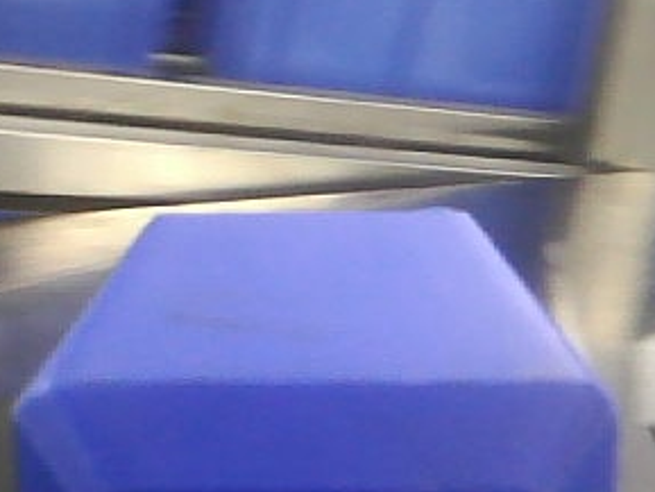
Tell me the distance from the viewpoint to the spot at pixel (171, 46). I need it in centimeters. Its depth is about 81.1 cm.
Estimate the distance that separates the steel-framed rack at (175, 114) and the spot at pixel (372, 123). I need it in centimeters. My estimate is 14.3 cm.
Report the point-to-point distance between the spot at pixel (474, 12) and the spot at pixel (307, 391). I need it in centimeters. Looks like 76.5 cm.
